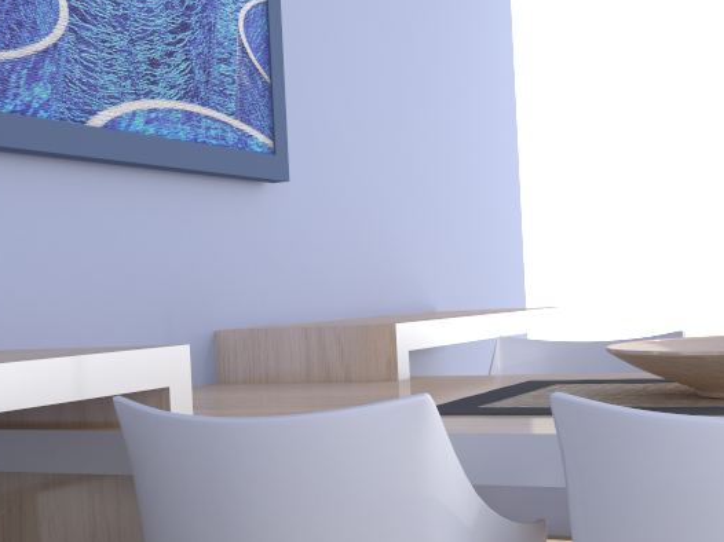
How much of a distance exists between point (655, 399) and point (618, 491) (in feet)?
2.24

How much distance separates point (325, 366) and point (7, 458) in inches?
35.1

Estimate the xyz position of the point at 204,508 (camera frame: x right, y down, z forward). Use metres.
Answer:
(-0.19, 0.28, 1.43)

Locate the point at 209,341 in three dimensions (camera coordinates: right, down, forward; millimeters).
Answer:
(-348, 162, 2788)

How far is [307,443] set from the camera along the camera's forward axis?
1.36m

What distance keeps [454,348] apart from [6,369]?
104 inches

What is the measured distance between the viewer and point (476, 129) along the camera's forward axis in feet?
14.4

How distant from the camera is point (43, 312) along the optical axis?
2295 millimetres

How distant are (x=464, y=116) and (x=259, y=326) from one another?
5.22 ft

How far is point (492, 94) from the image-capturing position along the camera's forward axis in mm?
4537

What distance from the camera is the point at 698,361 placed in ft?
5.66

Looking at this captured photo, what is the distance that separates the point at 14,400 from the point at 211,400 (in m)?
0.76

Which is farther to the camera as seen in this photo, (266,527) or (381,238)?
(381,238)

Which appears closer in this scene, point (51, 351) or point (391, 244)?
point (51, 351)

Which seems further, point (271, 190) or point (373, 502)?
point (271, 190)

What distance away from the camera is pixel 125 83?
245 centimetres

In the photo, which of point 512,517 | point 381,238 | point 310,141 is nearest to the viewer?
point 512,517

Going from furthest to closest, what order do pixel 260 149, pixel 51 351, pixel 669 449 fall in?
pixel 260 149, pixel 51 351, pixel 669 449

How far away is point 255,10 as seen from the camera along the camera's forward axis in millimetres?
2914

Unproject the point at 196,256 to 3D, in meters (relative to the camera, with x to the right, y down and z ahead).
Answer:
(-0.37, -0.03, 2.76)

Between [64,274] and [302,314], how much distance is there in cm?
93

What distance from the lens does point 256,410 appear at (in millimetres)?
2055

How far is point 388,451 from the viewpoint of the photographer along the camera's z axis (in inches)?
53.2
